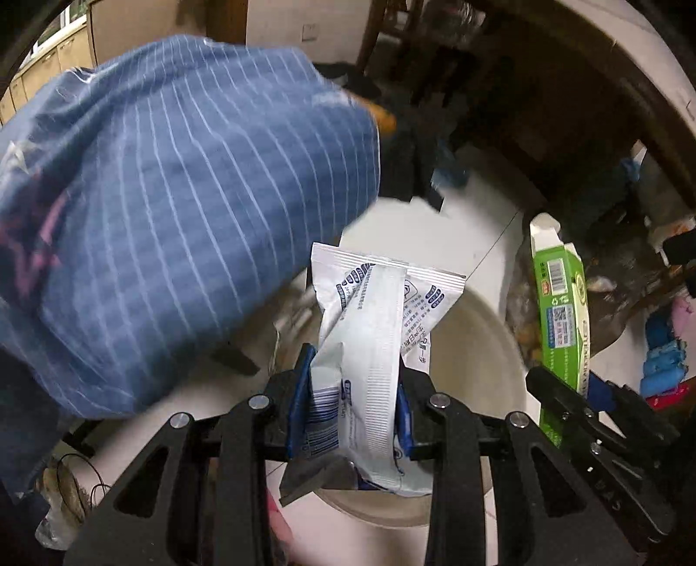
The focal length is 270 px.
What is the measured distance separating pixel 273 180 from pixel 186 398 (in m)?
0.529

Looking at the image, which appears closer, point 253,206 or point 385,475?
point 385,475

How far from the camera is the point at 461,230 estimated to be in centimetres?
79.6

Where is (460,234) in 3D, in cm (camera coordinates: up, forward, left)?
(16.7, 78.5, -34.6)

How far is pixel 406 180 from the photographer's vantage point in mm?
761

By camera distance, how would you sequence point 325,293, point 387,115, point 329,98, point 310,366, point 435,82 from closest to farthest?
1. point 310,366
2. point 325,293
3. point 329,98
4. point 387,115
5. point 435,82

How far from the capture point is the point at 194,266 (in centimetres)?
10.1

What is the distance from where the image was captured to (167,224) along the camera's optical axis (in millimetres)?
101

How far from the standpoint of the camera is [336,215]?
15.9 centimetres

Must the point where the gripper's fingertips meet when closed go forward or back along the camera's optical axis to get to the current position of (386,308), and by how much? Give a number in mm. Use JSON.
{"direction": "back", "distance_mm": 28}

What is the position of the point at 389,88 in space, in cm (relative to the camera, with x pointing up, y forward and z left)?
(113.0, 119.4, -22.1)

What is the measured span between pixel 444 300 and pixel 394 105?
2.692 feet

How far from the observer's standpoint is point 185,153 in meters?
0.116

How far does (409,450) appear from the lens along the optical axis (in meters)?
0.063

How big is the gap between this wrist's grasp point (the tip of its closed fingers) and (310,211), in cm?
7.9

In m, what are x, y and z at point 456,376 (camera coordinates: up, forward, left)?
(-0.129, 0.352, -0.153)

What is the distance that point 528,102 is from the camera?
658 mm

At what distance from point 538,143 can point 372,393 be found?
3.701ft

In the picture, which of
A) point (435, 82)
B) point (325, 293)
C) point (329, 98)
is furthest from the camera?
point (435, 82)

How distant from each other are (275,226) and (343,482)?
11.7cm

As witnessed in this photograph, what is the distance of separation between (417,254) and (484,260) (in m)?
0.242

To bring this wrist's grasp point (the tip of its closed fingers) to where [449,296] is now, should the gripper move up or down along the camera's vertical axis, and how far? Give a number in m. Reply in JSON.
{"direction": "up", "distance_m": 0.030}

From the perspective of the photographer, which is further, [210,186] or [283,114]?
[283,114]

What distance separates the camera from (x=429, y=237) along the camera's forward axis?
75.1 cm

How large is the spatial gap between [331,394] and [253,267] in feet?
0.213

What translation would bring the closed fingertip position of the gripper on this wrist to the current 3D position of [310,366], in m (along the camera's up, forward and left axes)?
(0.004, -0.030, 0.015)
